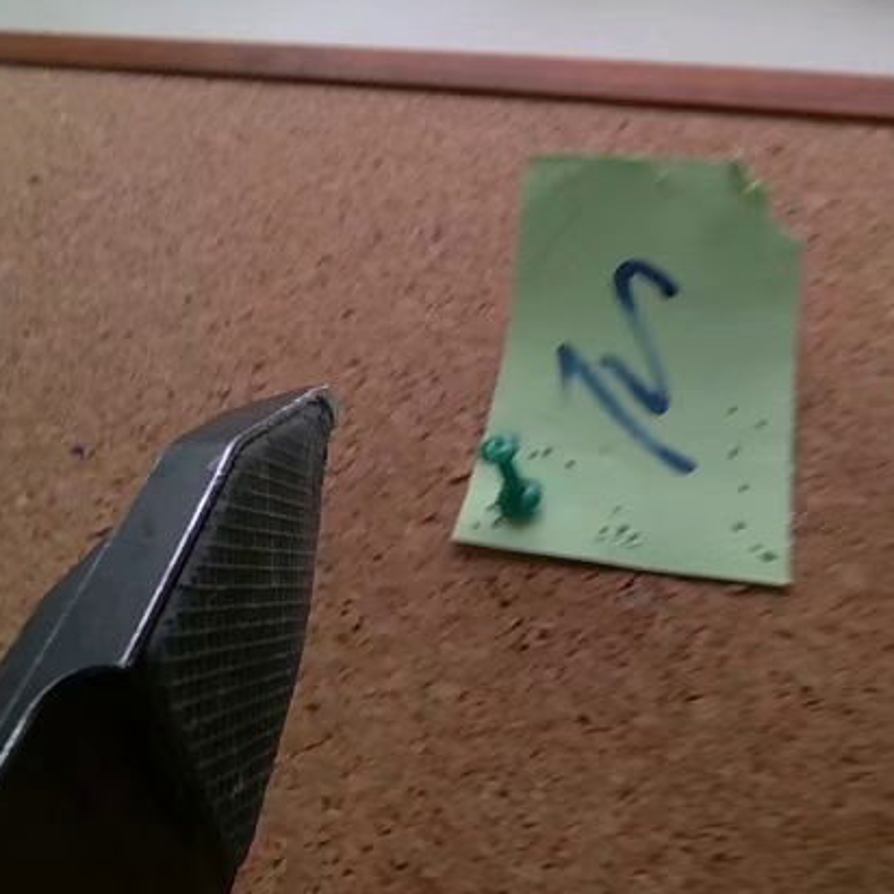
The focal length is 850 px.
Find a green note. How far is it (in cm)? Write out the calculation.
Location: (647, 363)
Edges: (505, 343), (792, 379)
Apparent size = sqrt((792 - 505)^2 + (379 - 343)^2) = 289 px
Actual size ≈ 5.2 cm
Distance = focal length * actual size / apparent size = 850 * 5.2 / 289 = 15.3 cm
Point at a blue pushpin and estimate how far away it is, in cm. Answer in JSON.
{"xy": [517, 502], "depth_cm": 13.4}
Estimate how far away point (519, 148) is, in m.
0.210
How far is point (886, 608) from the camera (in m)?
0.117
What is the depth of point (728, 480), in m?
0.133
